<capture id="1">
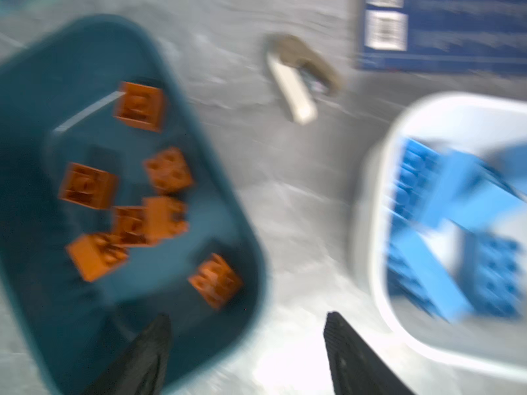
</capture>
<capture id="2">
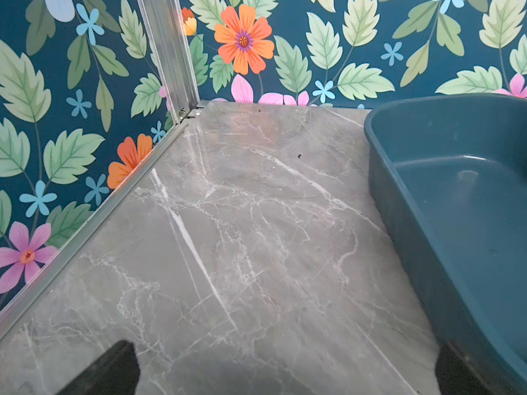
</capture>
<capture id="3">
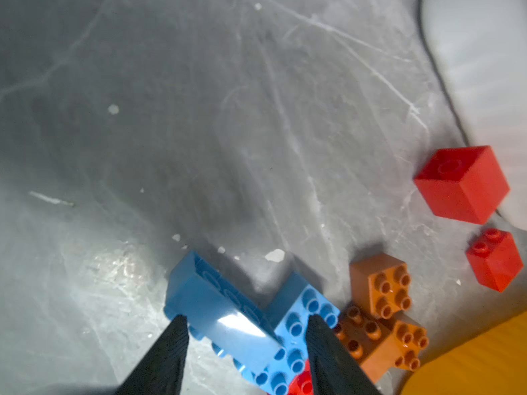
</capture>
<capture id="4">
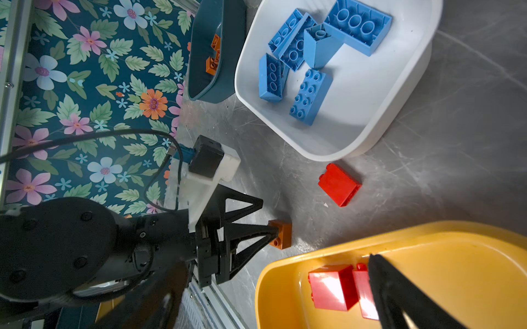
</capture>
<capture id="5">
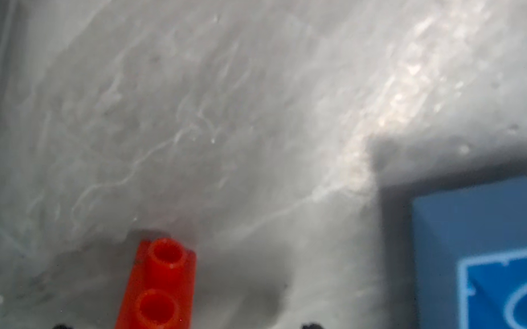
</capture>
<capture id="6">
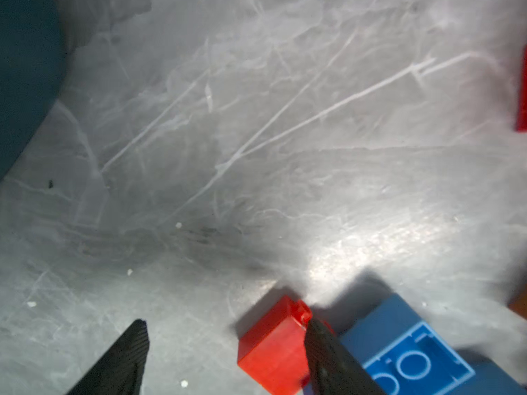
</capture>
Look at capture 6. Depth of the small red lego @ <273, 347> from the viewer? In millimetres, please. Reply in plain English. The camera is separated from the small red lego @ <273, 347> by 112 mm.
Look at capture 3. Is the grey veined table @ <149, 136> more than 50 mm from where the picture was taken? yes
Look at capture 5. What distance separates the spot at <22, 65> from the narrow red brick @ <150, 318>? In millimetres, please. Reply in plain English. The narrow red brick @ <150, 318> lies at a distance from the spot at <22, 65> of about 60 mm.
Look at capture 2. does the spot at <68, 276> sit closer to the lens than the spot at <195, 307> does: no
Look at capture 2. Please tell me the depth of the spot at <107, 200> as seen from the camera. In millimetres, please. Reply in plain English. The spot at <107, 200> lies at roughly 356 mm from the camera.
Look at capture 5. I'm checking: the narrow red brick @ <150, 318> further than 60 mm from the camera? yes
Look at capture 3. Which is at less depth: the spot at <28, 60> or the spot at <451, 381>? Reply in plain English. The nearer to the camera, of the spot at <28, 60> and the spot at <451, 381>, is the spot at <28, 60>.
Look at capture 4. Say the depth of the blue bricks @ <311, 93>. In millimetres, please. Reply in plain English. The range from the camera to the blue bricks @ <311, 93> is 243 mm.
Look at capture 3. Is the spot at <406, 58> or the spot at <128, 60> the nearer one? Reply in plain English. When the spot at <406, 58> and the spot at <128, 60> are compared by distance to the camera, the closer is the spot at <128, 60>.
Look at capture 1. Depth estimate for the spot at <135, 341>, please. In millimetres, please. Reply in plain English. Looking through the camera, the spot at <135, 341> is about 74 mm away.
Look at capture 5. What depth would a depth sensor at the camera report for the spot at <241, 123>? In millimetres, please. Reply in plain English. The camera is separated from the spot at <241, 123> by 86 mm.
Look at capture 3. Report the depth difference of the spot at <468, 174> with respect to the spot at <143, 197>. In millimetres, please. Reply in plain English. Subtracting the depth of the spot at <143, 197> from that of the spot at <468, 174> gives 34 mm.
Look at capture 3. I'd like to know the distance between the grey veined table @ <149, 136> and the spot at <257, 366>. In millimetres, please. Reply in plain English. A straight line from the grey veined table @ <149, 136> to the spot at <257, 366> would be 125 mm long.
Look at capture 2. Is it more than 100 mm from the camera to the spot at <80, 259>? yes
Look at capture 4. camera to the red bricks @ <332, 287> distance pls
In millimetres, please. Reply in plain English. The distance from the camera to the red bricks @ <332, 287> comes out to 184 mm.
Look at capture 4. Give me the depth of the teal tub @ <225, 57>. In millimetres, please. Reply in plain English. The distance from the camera to the teal tub @ <225, 57> is 358 mm.
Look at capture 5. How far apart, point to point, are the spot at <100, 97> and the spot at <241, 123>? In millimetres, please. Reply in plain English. The vector from the spot at <100, 97> to the spot at <241, 123> has a length of 32 mm.
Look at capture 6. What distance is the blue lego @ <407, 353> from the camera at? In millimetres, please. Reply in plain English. The z-distance from the camera to the blue lego @ <407, 353> is 106 mm.
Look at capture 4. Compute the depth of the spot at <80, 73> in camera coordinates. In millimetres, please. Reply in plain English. Relative to the camera, the spot at <80, 73> sits at a depth of 569 mm.
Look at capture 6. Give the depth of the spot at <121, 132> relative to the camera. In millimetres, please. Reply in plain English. The spot at <121, 132> appears at a camera distance of 107 mm.
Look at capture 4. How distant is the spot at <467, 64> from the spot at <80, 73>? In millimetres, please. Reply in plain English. The spot at <80, 73> and the spot at <467, 64> are 889 mm apart.
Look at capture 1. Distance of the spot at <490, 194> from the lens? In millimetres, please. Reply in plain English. The distance from the camera to the spot at <490, 194> is 184 mm.
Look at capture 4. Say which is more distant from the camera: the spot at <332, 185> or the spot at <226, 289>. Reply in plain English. Of the spot at <332, 185> and the spot at <226, 289>, the more remote from the camera is the spot at <226, 289>.
